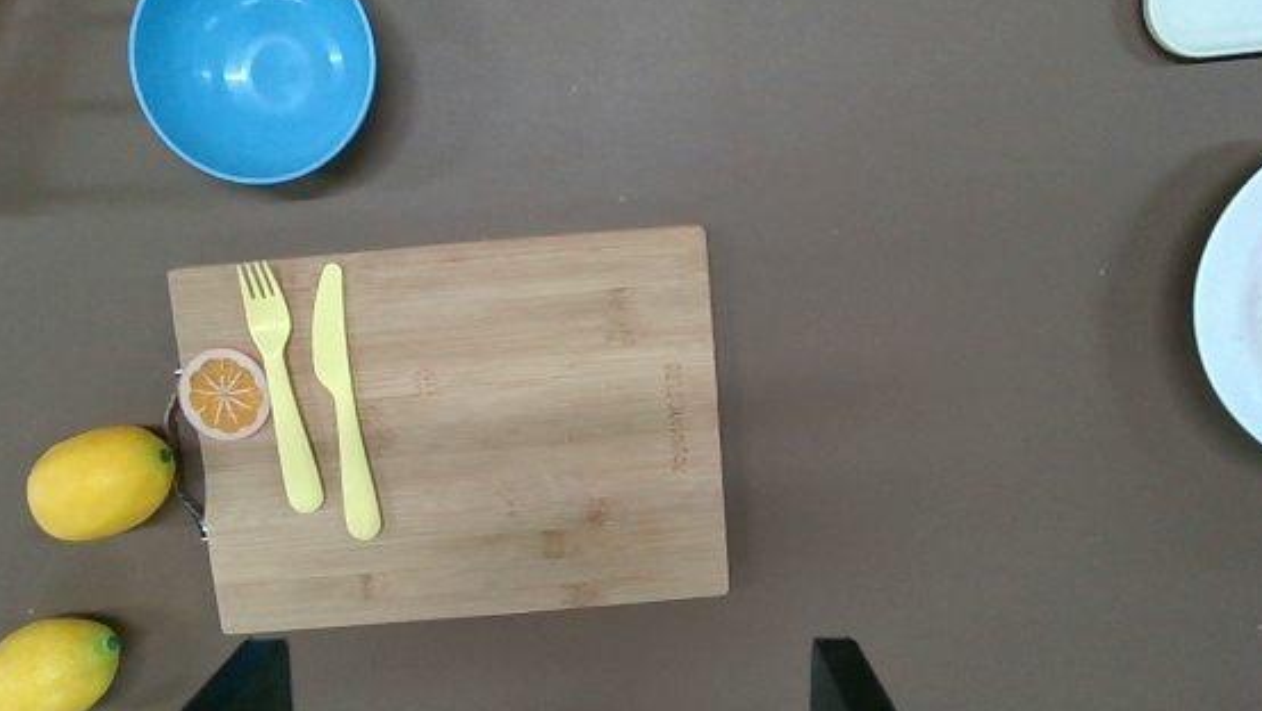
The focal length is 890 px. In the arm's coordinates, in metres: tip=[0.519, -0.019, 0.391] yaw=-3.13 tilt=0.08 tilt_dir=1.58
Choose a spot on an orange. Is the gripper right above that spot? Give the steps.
Orange: pixel (224, 383)
Where the gripper would land: (592, 322)
Offset right in the picture ≈ -0.227 m
Offset up in the picture ≈ -0.032 m
Picture right, in the arm's axes = (cos(yaw), sin(yaw)) = (cos(-3.13), sin(-3.13)) = (-1.000, -0.012)
Picture up, in the arm's axes = (-sin(yaw), cos(yaw)) = (0.012, -1.000)
Move = offset right × picture right + offset up × picture up = -0.227 × (-1.000, -0.012) + (-0.032) × (0.012, -1.000) = (0.227, 0.035) m
New position = tip + move = (0.519, -0.019) + (0.227, 0.035) = (0.746, 0.016) m
Length of the move = √(0.227² + 0.035²) = 0.230 m
Lined up (within 0.02 m)? 0.230 ≥ 0.02, so no
